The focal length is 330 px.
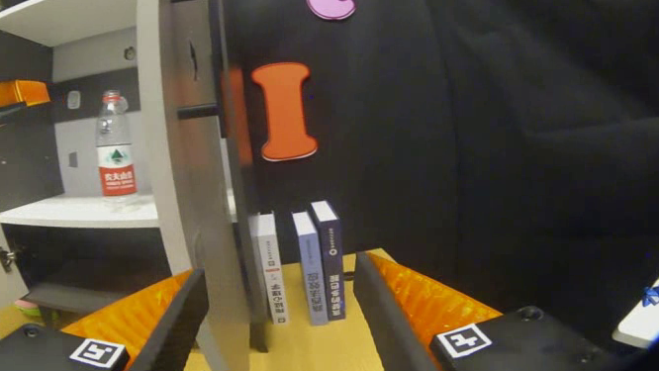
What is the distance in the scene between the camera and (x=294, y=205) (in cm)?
91.9

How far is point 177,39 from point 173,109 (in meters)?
0.069

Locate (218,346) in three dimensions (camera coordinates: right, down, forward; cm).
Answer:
(-8.1, 15.5, 21.8)

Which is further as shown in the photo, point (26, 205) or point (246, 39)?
point (246, 39)

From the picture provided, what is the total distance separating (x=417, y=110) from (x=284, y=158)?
1.433ft

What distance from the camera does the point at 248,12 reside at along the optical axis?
0.744 meters

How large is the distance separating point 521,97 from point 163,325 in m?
0.925

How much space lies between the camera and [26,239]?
43.3 centimetres

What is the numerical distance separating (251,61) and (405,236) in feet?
2.553

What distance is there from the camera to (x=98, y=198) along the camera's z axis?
23.26 inches

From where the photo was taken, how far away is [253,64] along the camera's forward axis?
2.581 ft

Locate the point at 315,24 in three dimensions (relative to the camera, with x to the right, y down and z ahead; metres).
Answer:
(-0.025, -0.524, 0.803)

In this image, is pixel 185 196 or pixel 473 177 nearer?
pixel 185 196

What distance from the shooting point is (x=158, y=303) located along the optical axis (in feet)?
0.359

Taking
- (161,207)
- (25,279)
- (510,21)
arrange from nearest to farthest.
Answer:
(161,207) → (25,279) → (510,21)

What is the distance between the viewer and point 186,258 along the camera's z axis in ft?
0.604

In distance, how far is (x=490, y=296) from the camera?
0.917m
